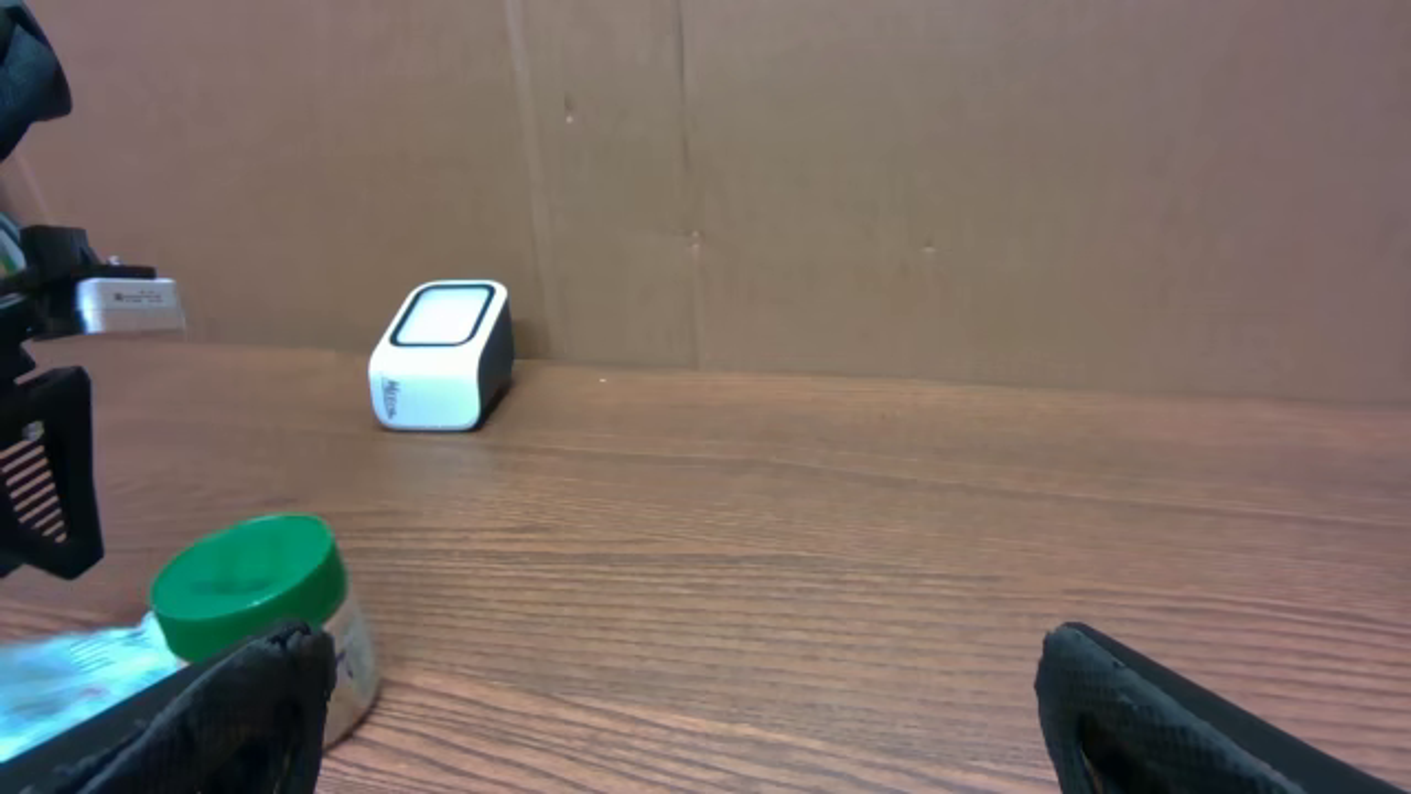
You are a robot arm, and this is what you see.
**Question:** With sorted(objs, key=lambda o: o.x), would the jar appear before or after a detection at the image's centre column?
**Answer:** before

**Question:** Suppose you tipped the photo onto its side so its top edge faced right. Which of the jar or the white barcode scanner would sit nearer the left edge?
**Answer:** the jar

